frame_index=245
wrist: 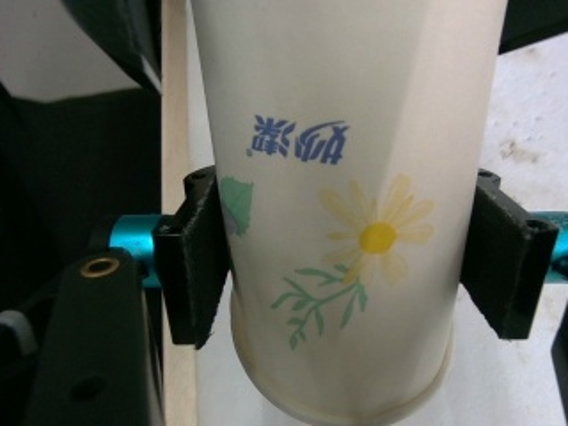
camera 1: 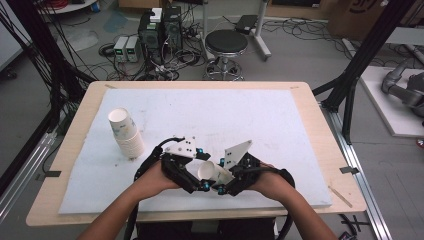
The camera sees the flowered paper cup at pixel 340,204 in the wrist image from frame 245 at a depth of 70 millimetres.
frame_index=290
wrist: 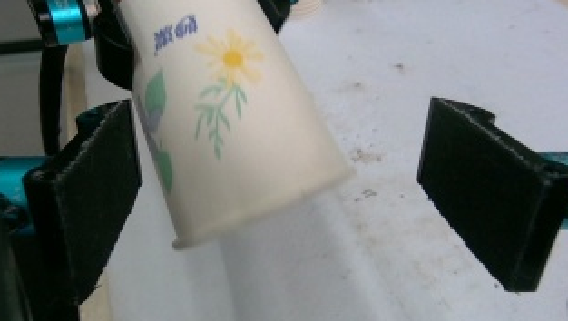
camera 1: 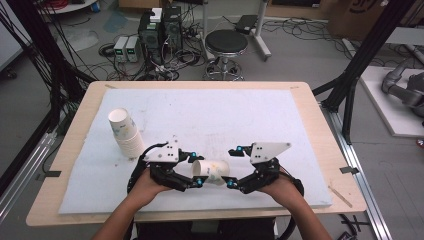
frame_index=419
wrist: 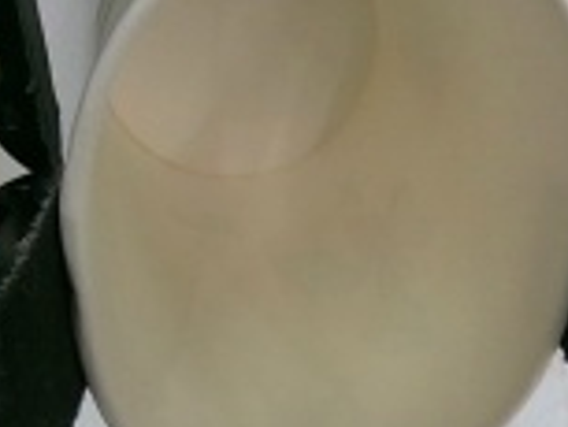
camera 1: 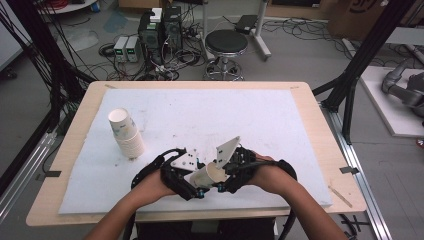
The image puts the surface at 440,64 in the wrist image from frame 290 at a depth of 358 millimetres.
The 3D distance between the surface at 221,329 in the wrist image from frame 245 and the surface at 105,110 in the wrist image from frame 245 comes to 254 millimetres.
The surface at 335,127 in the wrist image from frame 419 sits 162 millimetres from the camera.
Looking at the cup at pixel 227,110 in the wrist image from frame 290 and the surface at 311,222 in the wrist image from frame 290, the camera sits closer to the cup at pixel 227,110 in the wrist image from frame 290.
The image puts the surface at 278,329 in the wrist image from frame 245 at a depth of 86 millimetres.
